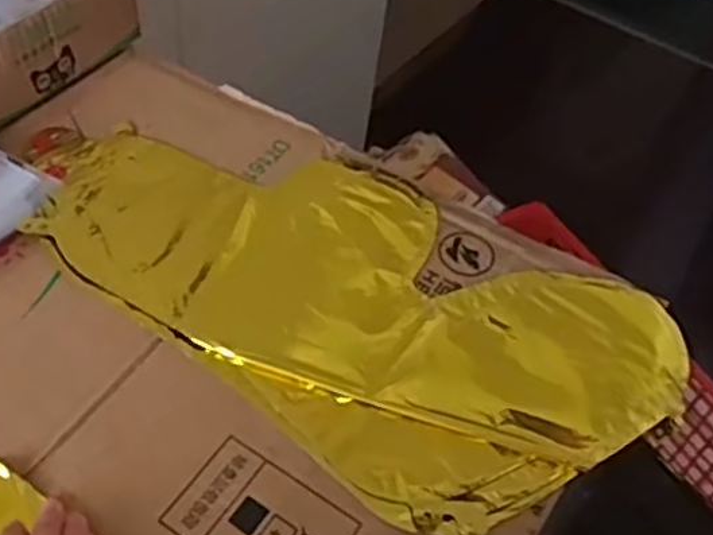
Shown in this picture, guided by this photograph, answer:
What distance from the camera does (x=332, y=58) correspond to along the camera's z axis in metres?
1.736

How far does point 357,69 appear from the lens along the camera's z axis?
175.0 centimetres

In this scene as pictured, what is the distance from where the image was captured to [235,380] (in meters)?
0.499

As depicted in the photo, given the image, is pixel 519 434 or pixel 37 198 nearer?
pixel 519 434

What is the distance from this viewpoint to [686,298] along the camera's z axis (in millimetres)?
2155

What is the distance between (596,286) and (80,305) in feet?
1.107

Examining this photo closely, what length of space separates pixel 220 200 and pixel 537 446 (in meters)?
0.265

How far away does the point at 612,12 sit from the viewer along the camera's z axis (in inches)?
97.82

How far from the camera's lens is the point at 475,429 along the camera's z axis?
1.642 feet

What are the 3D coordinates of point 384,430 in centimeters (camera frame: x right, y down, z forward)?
(1.6, 9.6, 49.3)

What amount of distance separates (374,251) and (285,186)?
3.18 inches

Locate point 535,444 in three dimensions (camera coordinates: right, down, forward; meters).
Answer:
(0.102, 0.104, 0.498)

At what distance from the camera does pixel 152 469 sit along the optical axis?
457 millimetres

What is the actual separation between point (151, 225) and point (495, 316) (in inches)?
9.25

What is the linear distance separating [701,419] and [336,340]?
0.535m

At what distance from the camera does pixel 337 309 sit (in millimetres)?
538

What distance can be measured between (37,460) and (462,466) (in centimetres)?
24.0

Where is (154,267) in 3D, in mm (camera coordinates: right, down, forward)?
(-133, 1, 544)

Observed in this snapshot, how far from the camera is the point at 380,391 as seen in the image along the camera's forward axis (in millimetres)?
510
